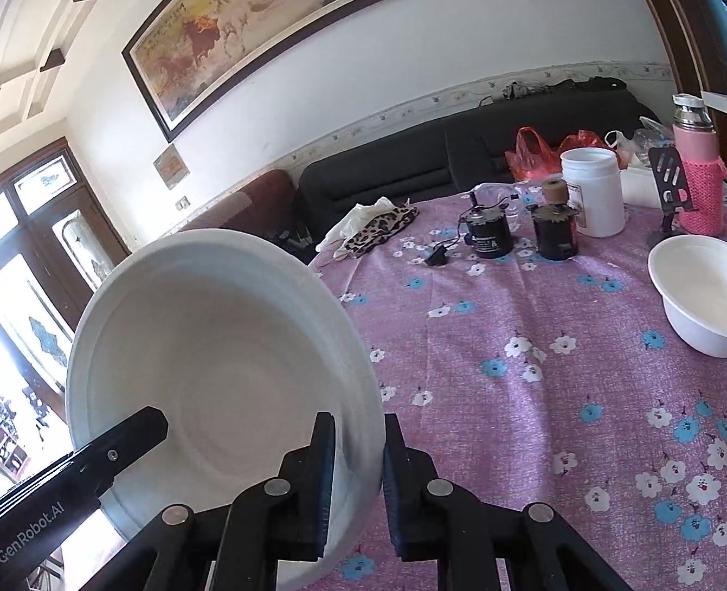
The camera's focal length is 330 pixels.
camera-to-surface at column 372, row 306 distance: 45 cm
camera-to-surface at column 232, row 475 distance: 14 cm
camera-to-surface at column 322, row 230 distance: 170 cm
